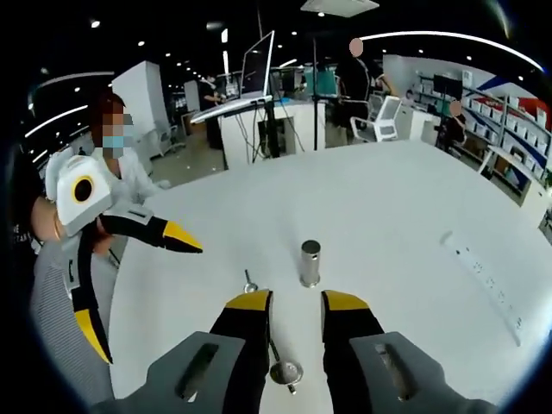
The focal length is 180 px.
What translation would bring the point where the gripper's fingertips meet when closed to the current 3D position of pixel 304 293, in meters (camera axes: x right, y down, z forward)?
(0.016, 0.037, 0.075)

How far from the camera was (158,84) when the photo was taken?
2.50 m

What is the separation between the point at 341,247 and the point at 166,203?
40.4 cm

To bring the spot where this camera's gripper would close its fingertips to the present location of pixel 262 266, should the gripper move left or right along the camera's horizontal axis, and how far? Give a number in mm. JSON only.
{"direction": "left", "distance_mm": 37}

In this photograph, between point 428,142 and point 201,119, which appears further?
point 428,142

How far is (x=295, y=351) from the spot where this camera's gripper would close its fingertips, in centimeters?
8.4

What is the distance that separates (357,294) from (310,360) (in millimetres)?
95

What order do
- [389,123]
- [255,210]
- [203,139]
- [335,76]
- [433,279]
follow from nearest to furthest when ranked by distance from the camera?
[433,279], [255,210], [335,76], [389,123], [203,139]

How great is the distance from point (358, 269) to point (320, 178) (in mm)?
243

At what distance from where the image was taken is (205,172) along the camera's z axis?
7.223ft

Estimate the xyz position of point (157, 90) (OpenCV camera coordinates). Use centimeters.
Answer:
(-278.0, -258.3, 251.8)

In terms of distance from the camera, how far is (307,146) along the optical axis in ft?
6.61

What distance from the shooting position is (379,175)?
1.342ft

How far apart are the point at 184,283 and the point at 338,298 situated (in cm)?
21.9

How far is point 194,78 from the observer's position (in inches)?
121.27

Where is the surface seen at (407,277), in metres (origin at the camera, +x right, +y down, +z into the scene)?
(0.162, 0.090, 0.195)

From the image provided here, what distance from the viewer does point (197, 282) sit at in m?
0.22

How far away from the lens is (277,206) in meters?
0.34

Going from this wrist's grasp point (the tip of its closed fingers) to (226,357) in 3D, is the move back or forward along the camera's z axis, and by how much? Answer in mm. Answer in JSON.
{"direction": "back", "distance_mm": 79}

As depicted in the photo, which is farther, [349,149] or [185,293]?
[349,149]

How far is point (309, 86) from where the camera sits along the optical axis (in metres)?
1.46

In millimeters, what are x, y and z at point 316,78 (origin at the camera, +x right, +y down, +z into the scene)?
(270, -1184, 1320)

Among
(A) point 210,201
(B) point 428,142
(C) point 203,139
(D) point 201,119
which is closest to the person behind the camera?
(A) point 210,201

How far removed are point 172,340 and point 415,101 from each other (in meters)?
5.57

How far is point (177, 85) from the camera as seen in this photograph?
2960 mm

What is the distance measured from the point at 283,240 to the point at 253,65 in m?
0.67

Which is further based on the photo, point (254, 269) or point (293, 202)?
point (293, 202)
